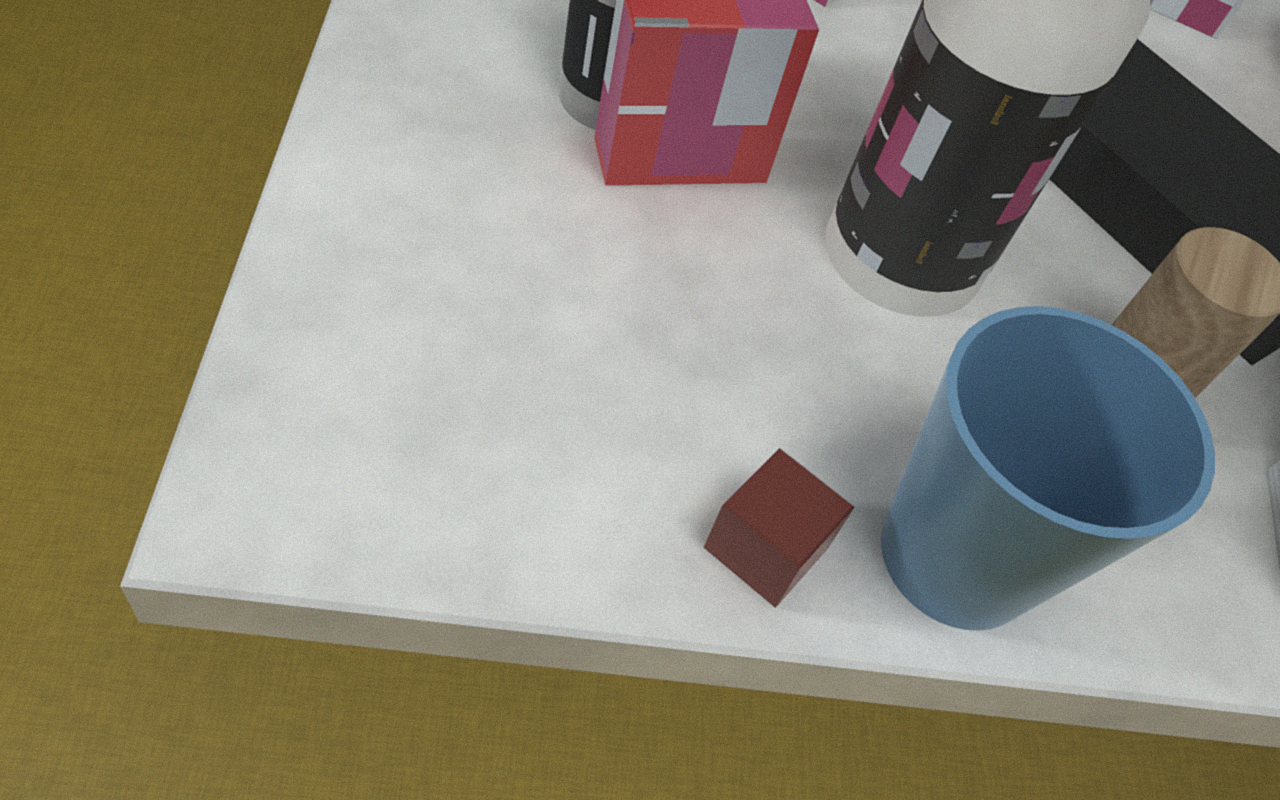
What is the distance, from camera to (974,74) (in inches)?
13.52

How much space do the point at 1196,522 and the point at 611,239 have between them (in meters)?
0.240

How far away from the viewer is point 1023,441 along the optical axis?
0.357 m

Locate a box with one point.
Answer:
(700,89)

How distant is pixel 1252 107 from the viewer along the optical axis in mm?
548

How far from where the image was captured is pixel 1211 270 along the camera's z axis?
1.183 ft

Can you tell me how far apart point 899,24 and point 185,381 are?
0.868m

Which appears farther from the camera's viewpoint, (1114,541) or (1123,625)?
(1123,625)

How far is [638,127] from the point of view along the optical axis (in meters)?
0.420

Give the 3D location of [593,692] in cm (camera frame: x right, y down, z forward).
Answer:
(-4.3, 27.3, 102.0)

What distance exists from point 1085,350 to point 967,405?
0.126 ft

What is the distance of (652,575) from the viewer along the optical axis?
1.139 ft

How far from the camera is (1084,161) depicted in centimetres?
47.1

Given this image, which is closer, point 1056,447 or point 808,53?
point 1056,447

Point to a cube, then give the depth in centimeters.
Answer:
[777, 526], 33.0 centimeters

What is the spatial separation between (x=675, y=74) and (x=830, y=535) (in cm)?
18.1

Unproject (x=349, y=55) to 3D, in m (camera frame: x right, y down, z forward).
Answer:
(-0.124, -0.147, 0.465)

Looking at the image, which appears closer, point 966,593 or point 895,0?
point 966,593

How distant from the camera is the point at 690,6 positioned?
1.285 feet
